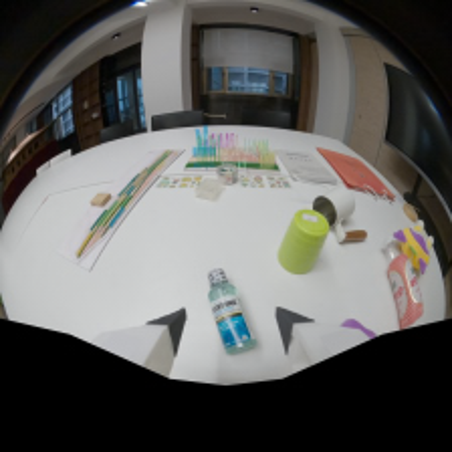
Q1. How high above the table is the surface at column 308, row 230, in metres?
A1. 0.090 meters.

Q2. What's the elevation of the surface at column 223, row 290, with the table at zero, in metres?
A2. 0.042 meters.

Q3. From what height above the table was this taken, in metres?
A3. 0.247 meters.

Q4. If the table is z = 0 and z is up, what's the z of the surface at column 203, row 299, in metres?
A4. 0.000 meters.

